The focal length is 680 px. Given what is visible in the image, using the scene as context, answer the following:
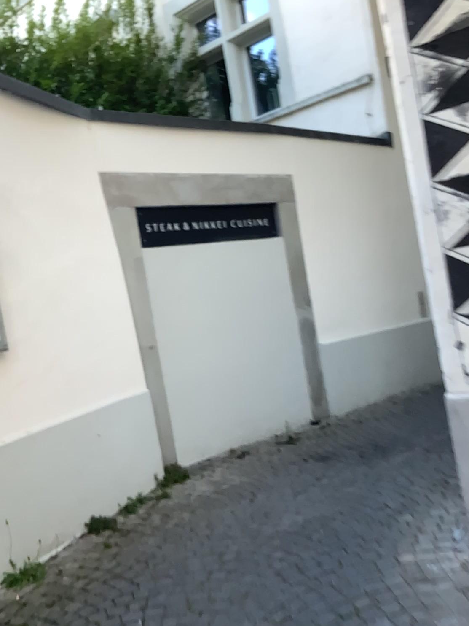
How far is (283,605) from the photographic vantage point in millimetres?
2575

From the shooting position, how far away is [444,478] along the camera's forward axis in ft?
12.0

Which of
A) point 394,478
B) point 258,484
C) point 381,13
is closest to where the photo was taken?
point 381,13

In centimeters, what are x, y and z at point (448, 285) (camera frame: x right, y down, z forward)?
(85, -11, 271)

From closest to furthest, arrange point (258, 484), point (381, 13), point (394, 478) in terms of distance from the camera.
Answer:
point (381, 13) → point (394, 478) → point (258, 484)

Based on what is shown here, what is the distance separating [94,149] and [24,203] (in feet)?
3.02

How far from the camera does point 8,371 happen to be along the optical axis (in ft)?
11.1

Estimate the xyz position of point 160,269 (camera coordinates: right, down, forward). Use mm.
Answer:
(-527, -307, 4849)

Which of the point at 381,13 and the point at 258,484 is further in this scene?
the point at 258,484

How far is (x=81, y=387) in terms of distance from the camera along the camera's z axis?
3938 millimetres

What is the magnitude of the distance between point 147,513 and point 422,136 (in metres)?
2.47

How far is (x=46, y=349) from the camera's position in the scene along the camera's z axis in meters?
3.71

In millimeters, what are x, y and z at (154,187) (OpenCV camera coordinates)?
(-577, -899, 4887)

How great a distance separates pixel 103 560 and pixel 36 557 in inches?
13.8

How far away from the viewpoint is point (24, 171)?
12.6ft

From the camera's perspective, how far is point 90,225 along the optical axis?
14.4 ft

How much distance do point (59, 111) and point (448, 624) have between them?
140 inches

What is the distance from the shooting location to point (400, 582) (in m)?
2.62

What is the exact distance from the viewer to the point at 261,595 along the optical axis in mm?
2675

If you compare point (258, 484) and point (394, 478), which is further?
point (258, 484)

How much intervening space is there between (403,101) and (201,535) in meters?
2.23

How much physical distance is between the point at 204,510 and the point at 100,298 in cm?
146
